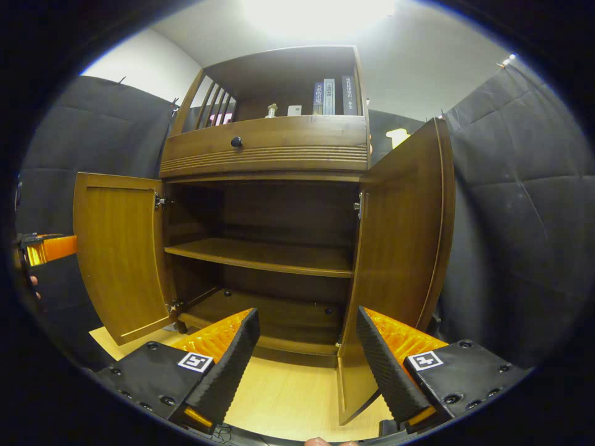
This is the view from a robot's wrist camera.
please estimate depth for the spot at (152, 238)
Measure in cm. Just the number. 50.8
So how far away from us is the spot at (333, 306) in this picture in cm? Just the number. 79.7
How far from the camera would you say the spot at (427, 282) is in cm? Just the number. 11.6
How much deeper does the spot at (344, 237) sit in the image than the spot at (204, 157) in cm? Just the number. 34.5
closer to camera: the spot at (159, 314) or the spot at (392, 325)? spot at (392, 325)
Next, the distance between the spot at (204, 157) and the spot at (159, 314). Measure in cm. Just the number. 58.6
